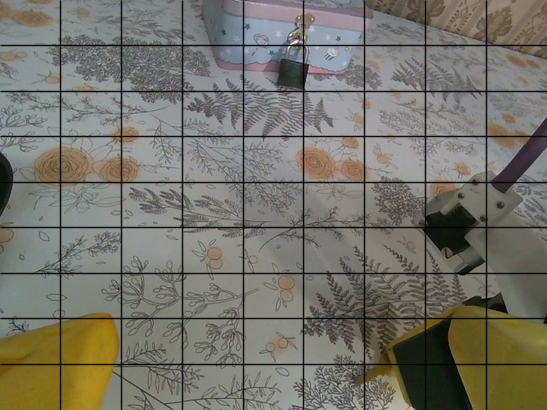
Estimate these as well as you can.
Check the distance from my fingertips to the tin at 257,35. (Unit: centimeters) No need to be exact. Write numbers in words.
Thirty-three centimetres.
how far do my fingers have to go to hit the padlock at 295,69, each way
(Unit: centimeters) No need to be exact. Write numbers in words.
Right: two centimetres, up: five centimetres, forward: thirty-three centimetres.
